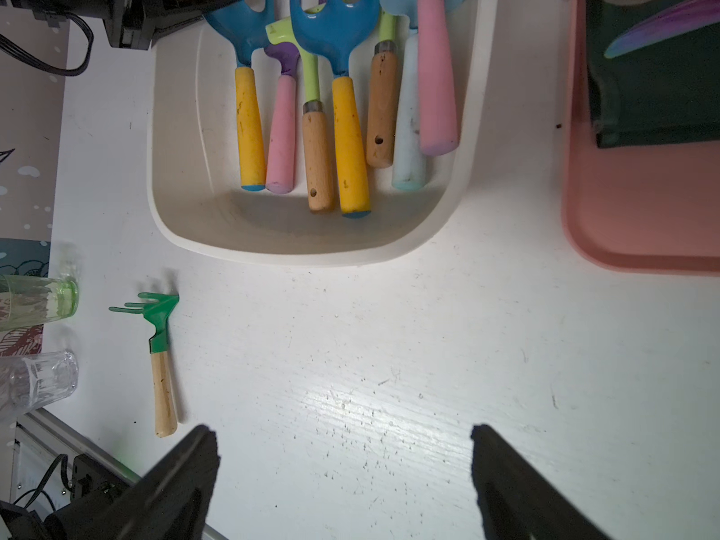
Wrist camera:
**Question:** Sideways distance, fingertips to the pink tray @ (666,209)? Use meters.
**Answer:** 0.197 metres right.

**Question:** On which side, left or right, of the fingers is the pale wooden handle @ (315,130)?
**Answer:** Left.

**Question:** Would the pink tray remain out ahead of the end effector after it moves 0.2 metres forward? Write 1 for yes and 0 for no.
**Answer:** 0

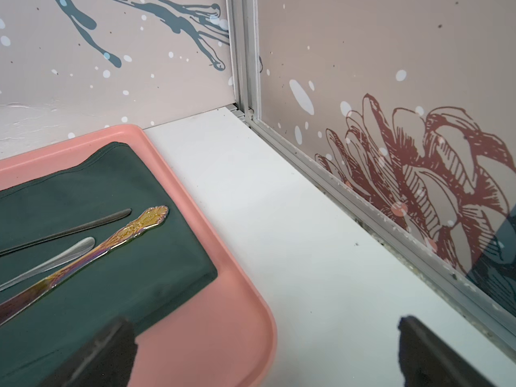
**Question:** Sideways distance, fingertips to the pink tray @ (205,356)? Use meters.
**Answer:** 0.039 metres left.

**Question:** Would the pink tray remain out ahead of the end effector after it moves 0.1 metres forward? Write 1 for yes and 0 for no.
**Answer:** 0

